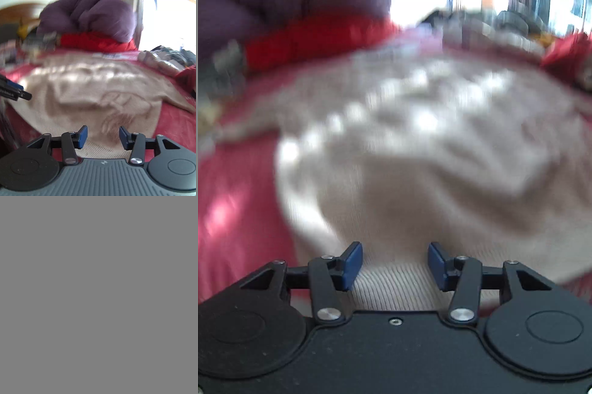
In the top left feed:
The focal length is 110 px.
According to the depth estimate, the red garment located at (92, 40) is 66.8 centimetres from the camera.
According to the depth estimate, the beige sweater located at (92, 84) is 32.5 centimetres from the camera.
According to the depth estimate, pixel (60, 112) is 23.6 centimetres from the camera.
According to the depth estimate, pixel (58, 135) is 18.8 centimetres from the camera.
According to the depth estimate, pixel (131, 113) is 24.0 centimetres from the camera.
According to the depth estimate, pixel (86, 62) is 46.2 centimetres from the camera.
